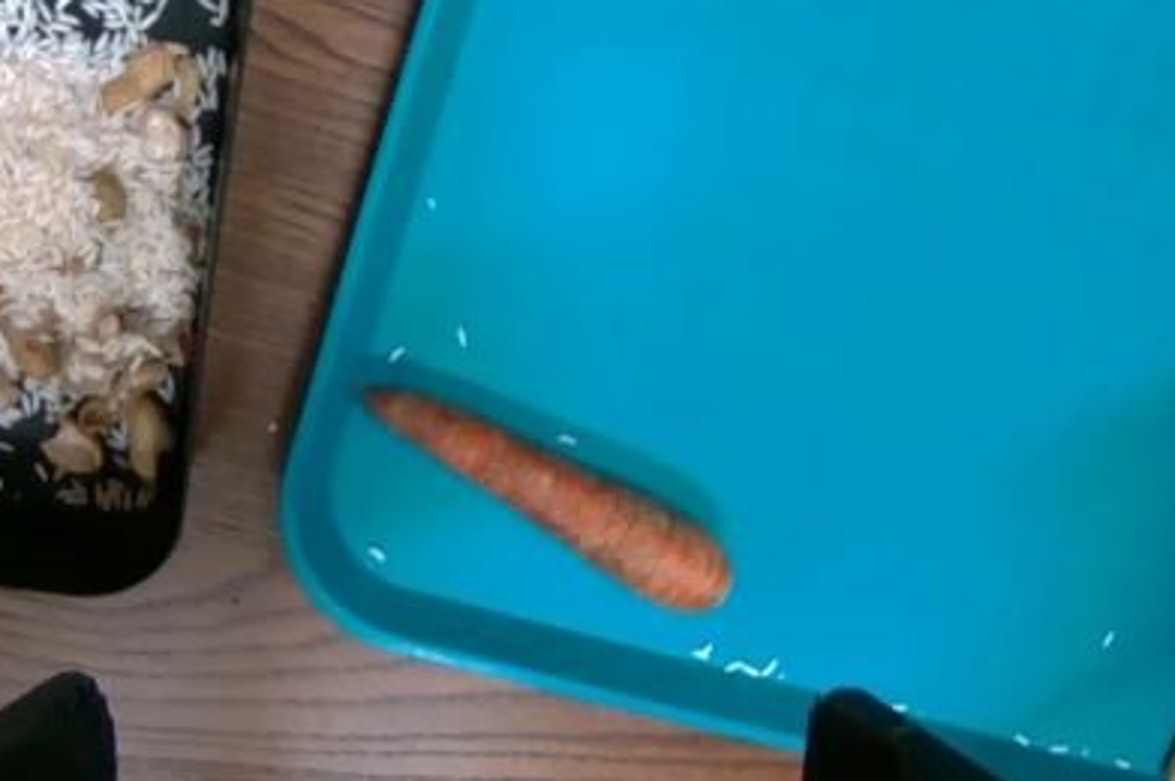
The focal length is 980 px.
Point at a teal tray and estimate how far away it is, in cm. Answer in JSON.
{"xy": [897, 193], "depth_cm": 29.5}
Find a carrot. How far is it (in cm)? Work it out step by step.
Location: (611, 524)
Edge pixels: (367, 392), (724, 591)
Apparent size = sqrt((724 - 367)^2 + (591 - 392)^2) = 409 px
Actual size: about 12.2 cm
Distance from the camera = focal length * actual size / apparent size = 980 * 12.2 / 409 = 29.2 cm
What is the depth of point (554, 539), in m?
0.308
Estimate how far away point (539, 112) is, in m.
0.279
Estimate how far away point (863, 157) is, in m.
0.292
